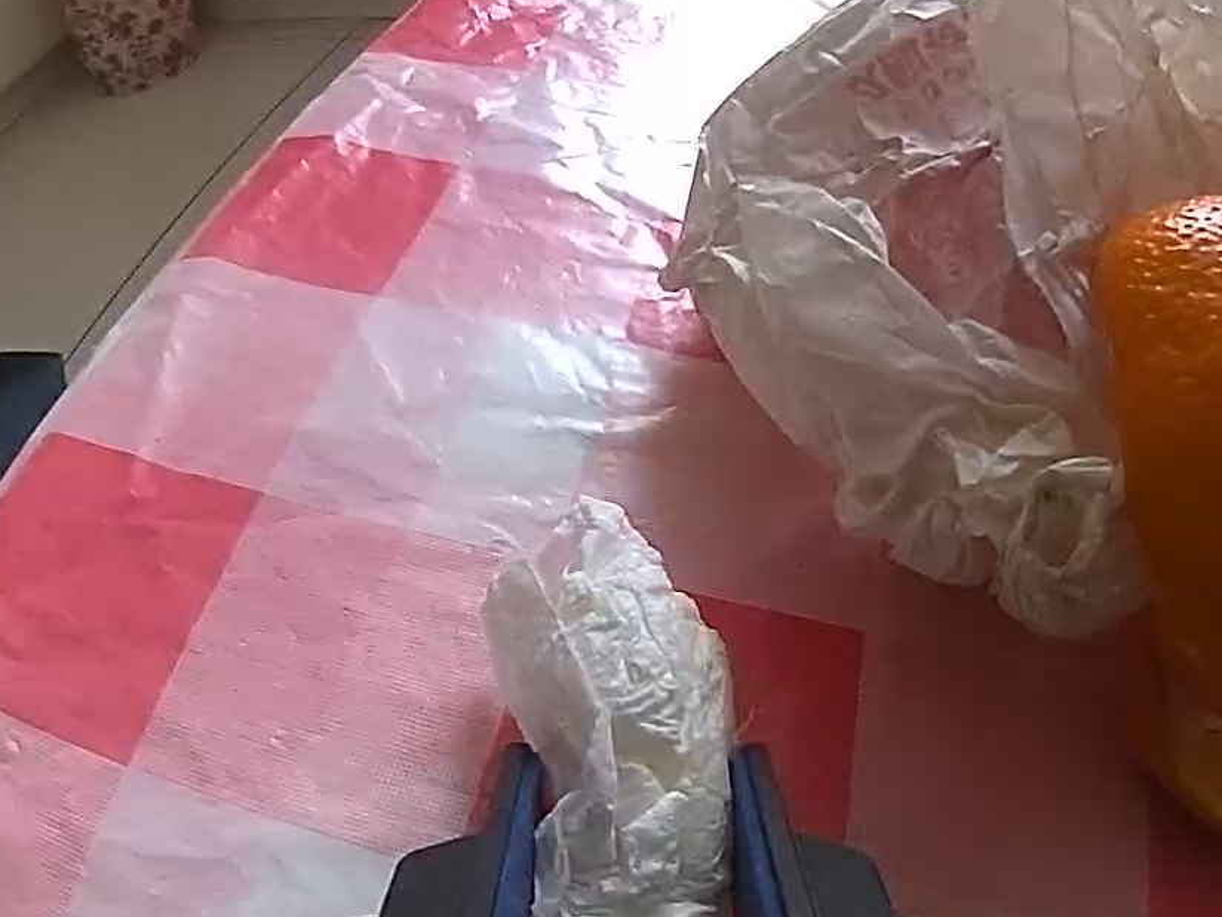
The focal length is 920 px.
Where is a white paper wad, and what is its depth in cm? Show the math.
Position in the image: (623, 748)
Edges: (541, 762), (732, 733)
Size in the image = √((732 − 541)² + (762 − 733)²) = 193 px
Real size ≈ 2.4 cm
Depth = focal length × real size / size in the image = 920 × 2.4 / 193 = 11.4 cm
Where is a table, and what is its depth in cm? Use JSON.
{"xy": [272, 527], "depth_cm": 15.6}
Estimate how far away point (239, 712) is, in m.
0.13
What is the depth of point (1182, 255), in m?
0.09
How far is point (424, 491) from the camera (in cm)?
16.3
